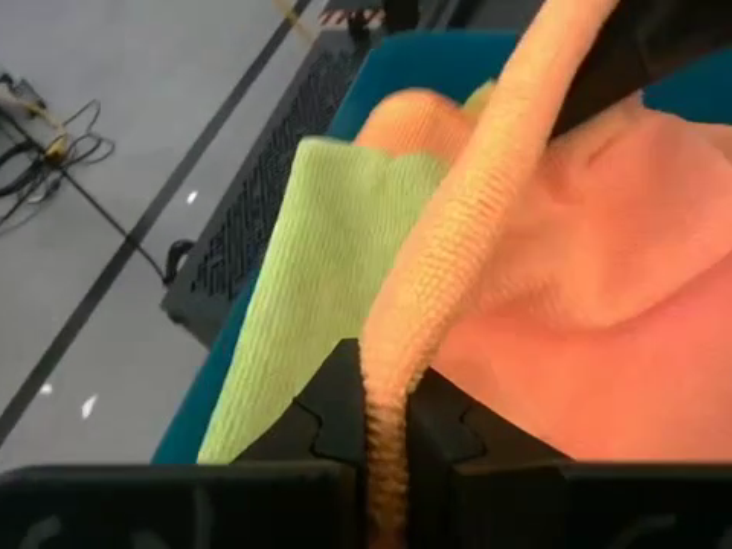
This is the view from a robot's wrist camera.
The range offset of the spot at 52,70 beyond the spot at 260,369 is 195.7 cm.
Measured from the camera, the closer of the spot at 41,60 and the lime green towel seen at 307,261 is the lime green towel seen at 307,261.
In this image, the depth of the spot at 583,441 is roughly 16.2 cm.
